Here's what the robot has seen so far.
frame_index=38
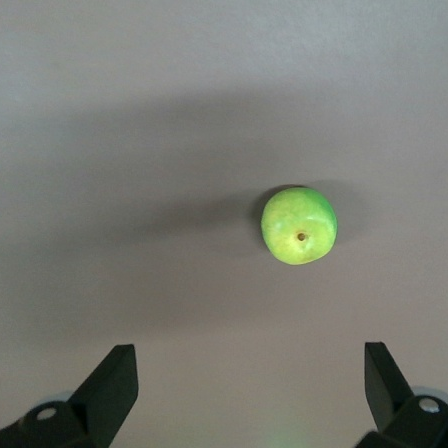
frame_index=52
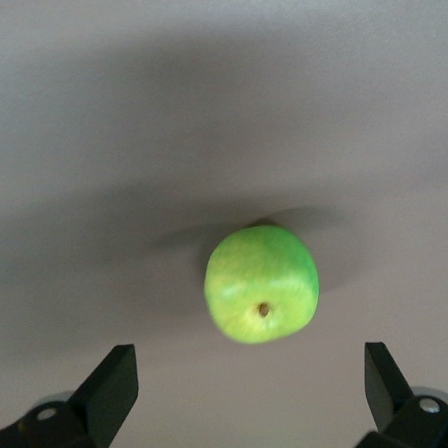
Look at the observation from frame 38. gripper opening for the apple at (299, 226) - 81 mm.
